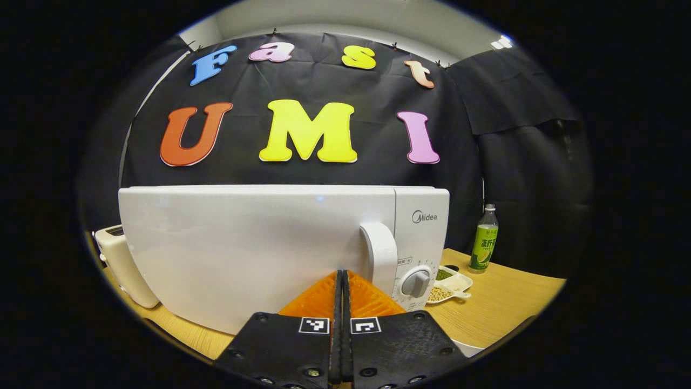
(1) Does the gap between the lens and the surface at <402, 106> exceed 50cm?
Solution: yes
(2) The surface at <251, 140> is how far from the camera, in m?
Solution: 0.516m
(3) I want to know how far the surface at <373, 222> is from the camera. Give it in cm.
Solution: 14.2cm
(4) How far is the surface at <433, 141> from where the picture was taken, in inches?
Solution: 27.2in
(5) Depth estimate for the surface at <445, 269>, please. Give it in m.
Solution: 0.366m
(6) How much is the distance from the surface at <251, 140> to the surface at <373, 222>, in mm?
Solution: 573mm
